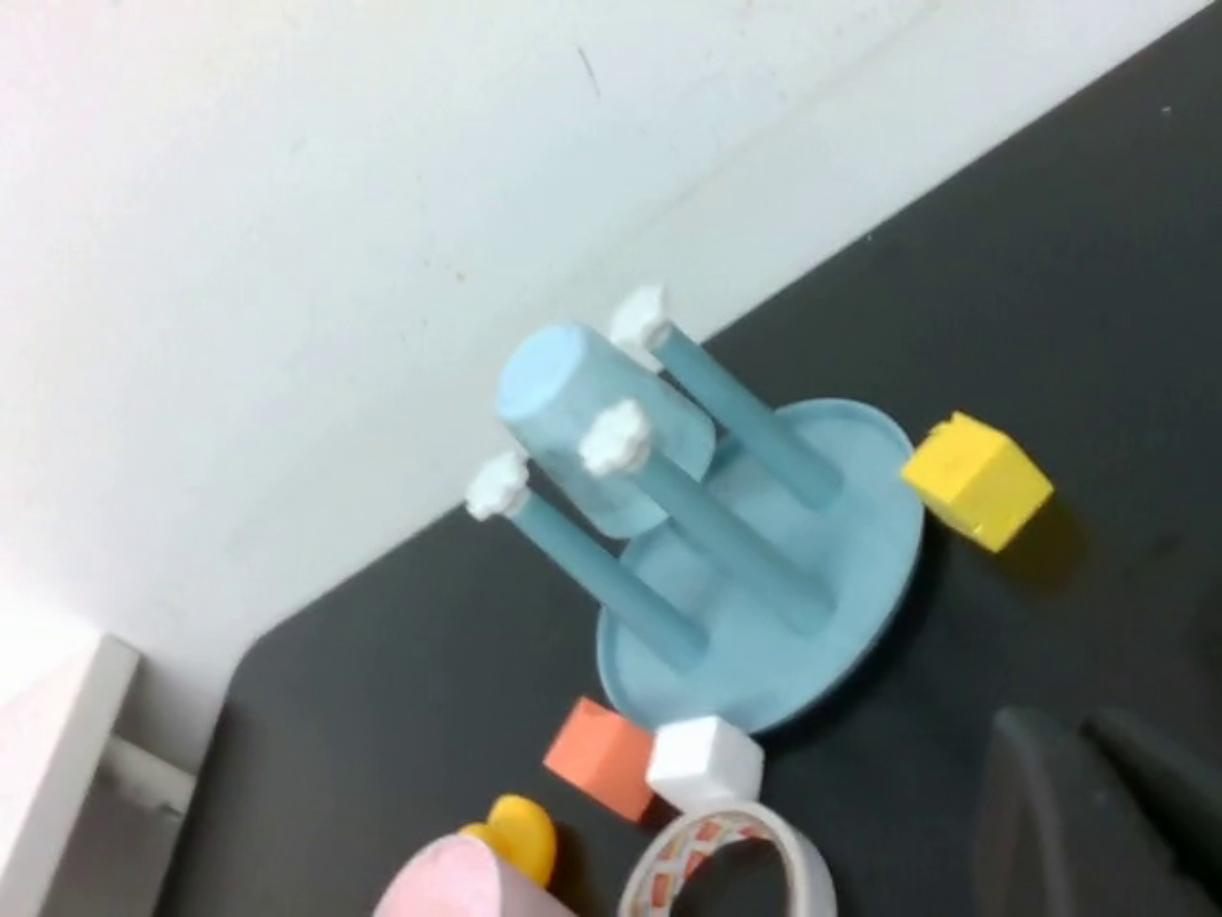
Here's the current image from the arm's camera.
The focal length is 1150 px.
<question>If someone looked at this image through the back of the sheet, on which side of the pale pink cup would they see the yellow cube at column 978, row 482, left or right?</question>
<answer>left</answer>
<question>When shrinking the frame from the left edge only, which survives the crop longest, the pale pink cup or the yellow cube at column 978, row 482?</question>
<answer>the yellow cube</answer>
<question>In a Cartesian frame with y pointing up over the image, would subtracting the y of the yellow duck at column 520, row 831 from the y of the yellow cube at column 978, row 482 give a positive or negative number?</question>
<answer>positive</answer>
